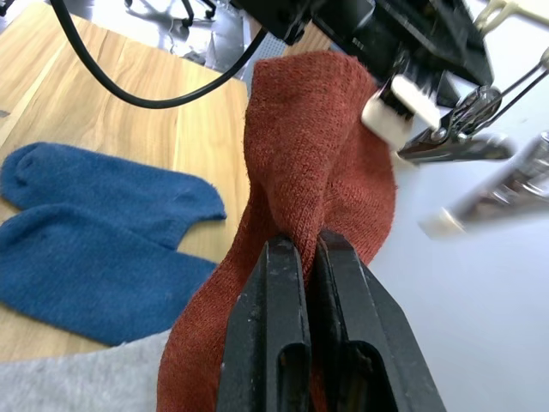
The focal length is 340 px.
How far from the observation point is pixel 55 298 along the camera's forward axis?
22.4cm

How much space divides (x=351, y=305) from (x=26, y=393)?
0.718ft

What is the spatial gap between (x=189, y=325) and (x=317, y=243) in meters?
0.062

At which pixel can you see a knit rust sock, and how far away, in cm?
(313, 164), 9.4 cm

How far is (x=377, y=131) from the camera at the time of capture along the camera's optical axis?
132 mm

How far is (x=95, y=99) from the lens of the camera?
369mm

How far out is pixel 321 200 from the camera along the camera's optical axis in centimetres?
9.3

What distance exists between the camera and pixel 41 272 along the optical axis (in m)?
0.228

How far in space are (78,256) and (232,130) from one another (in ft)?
0.881

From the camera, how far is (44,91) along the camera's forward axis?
1.122 ft

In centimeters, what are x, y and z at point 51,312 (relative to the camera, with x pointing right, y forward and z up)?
(-14.9, 22.0, -7.1)

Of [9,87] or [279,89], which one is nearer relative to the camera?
[279,89]

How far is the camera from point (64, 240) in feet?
0.801

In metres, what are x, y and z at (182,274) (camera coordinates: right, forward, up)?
(-0.077, 0.276, -0.057)

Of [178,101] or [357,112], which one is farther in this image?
[178,101]

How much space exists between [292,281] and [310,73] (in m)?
0.069

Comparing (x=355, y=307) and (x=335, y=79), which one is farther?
(x=335, y=79)

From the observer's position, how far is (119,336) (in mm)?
231
